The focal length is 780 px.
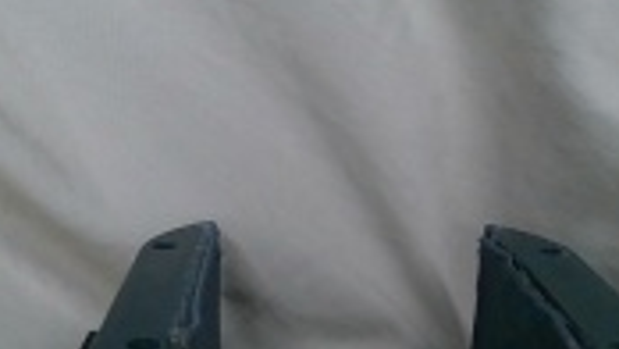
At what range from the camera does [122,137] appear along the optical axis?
0.413 feet

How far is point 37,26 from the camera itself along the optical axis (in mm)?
139

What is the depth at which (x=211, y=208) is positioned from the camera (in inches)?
4.66

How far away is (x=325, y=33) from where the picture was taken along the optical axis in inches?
5.42

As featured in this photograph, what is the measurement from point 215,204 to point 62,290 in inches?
1.03

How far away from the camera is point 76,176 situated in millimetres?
120

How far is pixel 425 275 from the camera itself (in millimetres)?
111

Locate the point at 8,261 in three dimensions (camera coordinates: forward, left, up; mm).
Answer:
(109, 43, -13)

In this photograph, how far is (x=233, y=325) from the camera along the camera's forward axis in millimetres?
107

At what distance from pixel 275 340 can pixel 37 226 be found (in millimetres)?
40

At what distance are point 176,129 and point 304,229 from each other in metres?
0.028

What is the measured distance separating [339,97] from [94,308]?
5.2 centimetres

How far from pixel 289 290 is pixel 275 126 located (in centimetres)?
3.0

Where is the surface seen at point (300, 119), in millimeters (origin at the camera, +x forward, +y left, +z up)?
(128, 2, 9)

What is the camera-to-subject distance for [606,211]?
0.360 ft

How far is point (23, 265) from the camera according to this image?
109 mm

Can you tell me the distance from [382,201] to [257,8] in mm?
46

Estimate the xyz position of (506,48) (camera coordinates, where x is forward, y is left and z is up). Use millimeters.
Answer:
(134, -33, 21)
